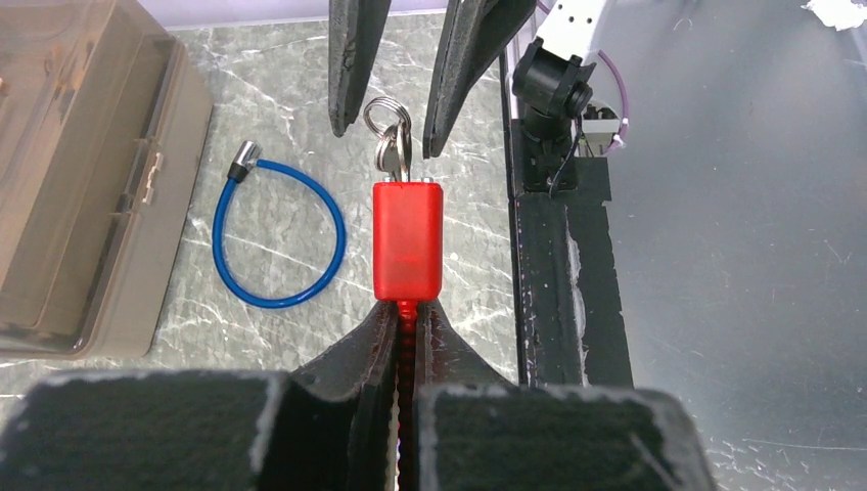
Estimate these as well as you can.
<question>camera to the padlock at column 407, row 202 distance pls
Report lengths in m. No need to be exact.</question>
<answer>0.11 m.</answer>
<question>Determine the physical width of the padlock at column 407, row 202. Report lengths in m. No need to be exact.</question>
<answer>0.02 m.</answer>
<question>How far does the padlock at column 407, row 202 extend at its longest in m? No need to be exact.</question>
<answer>0.03 m.</answer>
